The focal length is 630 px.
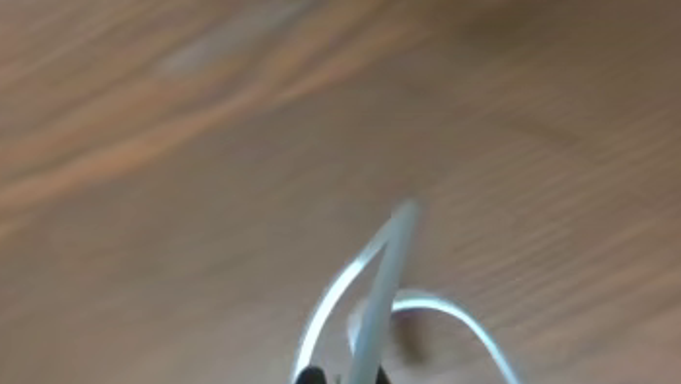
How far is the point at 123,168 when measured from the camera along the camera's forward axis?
32.9cm

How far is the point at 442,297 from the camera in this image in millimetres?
298

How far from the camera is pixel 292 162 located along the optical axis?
1.030 ft

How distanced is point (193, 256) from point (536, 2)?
0.207 m

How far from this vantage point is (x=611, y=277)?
0.936ft

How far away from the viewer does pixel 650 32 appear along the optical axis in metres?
0.289

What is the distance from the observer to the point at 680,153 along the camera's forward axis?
11.17 inches

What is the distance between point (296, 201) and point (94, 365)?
0.452 feet

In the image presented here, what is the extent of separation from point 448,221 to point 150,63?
6.85 inches

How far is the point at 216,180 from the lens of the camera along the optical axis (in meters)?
0.320

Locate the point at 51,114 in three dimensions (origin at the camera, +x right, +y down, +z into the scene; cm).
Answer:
(-15.7, -4.2, 33.8)

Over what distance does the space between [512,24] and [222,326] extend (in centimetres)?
20.3

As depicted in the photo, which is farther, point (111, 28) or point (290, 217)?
point (111, 28)

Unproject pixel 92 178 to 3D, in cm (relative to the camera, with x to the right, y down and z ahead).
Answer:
(-13.2, -0.7, 33.2)

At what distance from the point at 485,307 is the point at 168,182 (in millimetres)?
169

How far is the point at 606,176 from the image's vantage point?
11.36 inches

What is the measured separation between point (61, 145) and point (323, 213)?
0.149 meters

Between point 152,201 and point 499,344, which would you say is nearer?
point 499,344

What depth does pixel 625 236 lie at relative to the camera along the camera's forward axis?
285 mm

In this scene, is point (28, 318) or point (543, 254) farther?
point (28, 318)

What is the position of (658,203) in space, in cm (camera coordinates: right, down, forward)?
(14.1, 0.5, 28.4)
